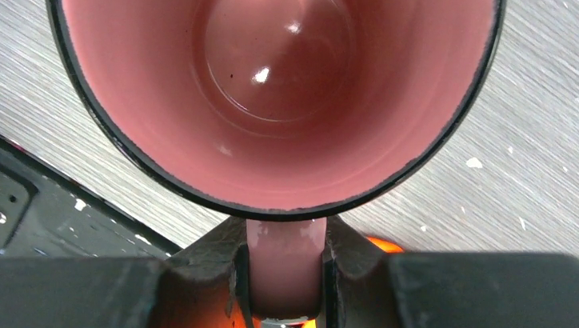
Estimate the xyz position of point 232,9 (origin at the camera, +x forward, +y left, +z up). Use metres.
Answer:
(0.157, 0.026, 0.071)

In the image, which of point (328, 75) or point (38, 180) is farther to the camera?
point (38, 180)

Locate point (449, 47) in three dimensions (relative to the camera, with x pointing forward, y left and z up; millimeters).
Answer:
(85, -40, 29)

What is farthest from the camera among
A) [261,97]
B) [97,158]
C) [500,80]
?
[97,158]

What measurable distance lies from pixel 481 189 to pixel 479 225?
3.0cm

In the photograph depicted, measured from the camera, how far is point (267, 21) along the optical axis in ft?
0.530

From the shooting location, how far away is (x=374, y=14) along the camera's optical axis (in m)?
0.132

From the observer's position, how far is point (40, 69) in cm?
25.5

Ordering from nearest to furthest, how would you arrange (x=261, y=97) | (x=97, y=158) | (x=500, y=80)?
(x=261, y=97)
(x=500, y=80)
(x=97, y=158)

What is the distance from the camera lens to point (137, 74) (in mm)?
90

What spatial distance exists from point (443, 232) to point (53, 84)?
0.319m

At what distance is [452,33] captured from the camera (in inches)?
3.27

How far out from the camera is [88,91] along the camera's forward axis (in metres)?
0.066

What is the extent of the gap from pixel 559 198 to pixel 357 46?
22.1 cm

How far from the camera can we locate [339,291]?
0.066 meters

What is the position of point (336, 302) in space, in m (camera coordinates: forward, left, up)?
(0.071, -0.010, -0.028)

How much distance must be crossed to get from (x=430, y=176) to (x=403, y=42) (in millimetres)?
173

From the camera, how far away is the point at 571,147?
249 millimetres

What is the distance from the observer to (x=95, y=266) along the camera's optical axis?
3.4cm

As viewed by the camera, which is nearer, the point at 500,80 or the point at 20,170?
the point at 500,80

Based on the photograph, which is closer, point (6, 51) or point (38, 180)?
point (6, 51)

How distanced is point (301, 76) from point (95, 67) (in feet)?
0.371

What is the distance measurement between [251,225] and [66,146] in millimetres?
243
